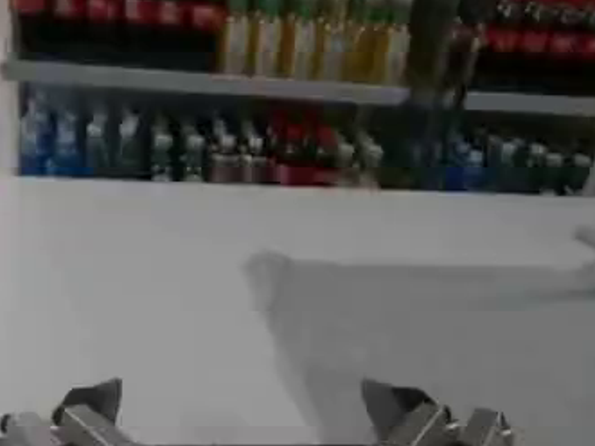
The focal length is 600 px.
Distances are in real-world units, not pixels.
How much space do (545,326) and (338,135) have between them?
3.653ft

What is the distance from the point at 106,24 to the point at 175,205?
2.711 feet

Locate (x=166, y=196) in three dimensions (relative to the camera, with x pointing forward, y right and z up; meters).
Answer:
(0.551, -0.125, 0.025)

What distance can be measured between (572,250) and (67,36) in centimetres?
105.2

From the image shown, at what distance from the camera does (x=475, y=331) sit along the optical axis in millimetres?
431

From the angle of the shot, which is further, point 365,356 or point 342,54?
point 342,54

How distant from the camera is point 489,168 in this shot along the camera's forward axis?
5.197 feet

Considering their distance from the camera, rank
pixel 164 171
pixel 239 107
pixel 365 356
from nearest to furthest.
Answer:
pixel 365 356, pixel 164 171, pixel 239 107

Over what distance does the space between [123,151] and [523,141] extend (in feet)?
3.357

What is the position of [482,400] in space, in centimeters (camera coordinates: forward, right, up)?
(36.6, 10.8, -10.5)

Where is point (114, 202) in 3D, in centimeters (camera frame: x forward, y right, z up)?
(52.2, -16.7, 1.9)

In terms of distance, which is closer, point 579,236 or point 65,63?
point 579,236

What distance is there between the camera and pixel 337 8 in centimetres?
132.6

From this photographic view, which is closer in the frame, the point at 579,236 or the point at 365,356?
the point at 365,356

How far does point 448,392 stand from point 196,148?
1.073 m

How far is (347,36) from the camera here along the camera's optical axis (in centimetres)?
135.0

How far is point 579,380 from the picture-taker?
0.402 meters

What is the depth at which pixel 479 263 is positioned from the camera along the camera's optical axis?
53.1 centimetres

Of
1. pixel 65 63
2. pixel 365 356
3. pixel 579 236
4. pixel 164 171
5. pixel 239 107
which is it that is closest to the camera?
pixel 365 356

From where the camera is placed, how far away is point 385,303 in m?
0.445

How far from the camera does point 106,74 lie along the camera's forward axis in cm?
121.3

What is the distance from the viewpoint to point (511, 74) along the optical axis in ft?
4.979

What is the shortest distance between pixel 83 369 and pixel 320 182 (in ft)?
3.792
